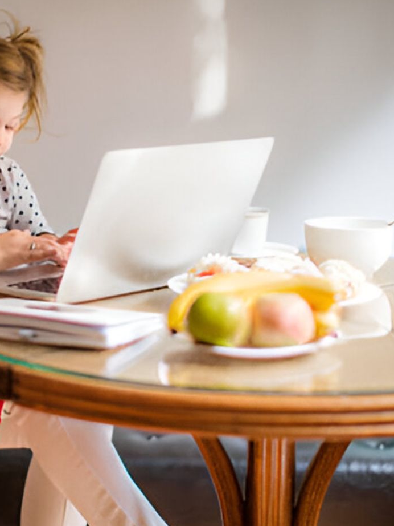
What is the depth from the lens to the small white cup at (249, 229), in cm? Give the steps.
Opposite edges: (263, 208), (243, 256)
Real span across the line of sight: about 8.5 cm
Span in the image = sqrt((263 - 243)^2 + (256 - 208)^2) = 52 px
Focal length: about 1030 px
Distance = focal length * real span / span in the image = 1030 * 8.5 / 52 = 168.4 cm
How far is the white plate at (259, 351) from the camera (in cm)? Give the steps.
Opposite edges: (197, 348), (339, 338)
Real span across the line of sight: about 15.3 cm
Span in the image = sqrt((339 - 197)^2 + (348 - 338)^2) = 142 px
Distance = focal length * real span / span in the image = 1030 * 15.3 / 142 = 111.0 cm
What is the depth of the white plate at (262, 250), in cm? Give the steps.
Opposite edges: (231, 252), (297, 247)
Real span across the line of sight: about 11.1 cm
Span in the image = sqrt((297 - 231)^2 + (252 - 247)^2) = 66 px
Distance = focal length * real span / span in the image = 1030 * 11.1 / 66 = 173.2 cm
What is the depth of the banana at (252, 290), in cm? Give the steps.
Opposite edges: (168, 312), (337, 291)
Real span across the line of sight: about 19.6 cm
Span in the image = sqrt((337 - 168)^2 + (312 - 291)^2) = 170 px
Distance = focal length * real span / span in the image = 1030 * 19.6 / 170 = 118.8 cm
